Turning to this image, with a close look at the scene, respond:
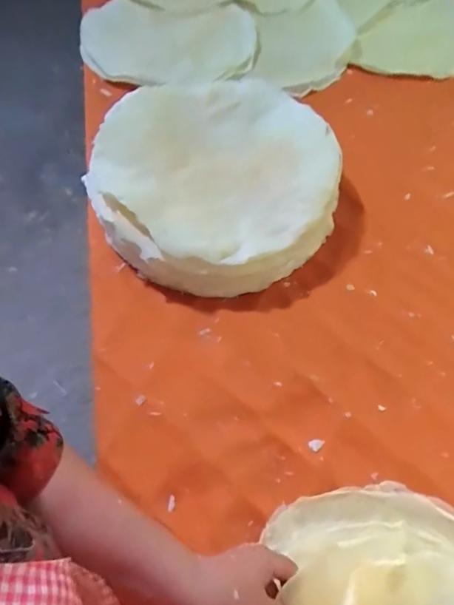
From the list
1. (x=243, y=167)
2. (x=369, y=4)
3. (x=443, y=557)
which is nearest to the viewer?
(x=443, y=557)

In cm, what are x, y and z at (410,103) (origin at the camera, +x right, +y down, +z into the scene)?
(39.0, -42.3, 90.1)

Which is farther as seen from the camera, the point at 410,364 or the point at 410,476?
the point at 410,364

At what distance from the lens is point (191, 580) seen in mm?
350

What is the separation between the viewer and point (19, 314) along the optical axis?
1480mm

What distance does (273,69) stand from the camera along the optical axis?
0.935 m

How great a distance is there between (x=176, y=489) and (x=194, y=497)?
0.075 feet

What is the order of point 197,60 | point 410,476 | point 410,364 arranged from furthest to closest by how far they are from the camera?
point 197,60 → point 410,364 → point 410,476

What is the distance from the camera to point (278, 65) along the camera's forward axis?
94.1cm

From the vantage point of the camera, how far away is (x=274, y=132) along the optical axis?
701mm

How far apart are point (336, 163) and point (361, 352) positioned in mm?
289

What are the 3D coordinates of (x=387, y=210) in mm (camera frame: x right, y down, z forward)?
(279, -160, 737)

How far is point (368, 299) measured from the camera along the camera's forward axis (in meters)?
0.651

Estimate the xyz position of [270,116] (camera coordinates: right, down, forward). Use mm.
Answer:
(74, -319, 725)

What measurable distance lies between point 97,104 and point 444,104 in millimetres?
745

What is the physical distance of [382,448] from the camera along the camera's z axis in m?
0.542

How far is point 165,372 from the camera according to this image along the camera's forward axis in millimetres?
573

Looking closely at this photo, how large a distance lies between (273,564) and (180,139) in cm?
60.2

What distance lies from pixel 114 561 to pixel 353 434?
0.329m

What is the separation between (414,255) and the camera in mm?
693

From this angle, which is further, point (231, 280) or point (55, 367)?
point (55, 367)

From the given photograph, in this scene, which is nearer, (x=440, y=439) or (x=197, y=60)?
(x=440, y=439)

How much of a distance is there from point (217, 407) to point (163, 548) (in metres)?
0.213
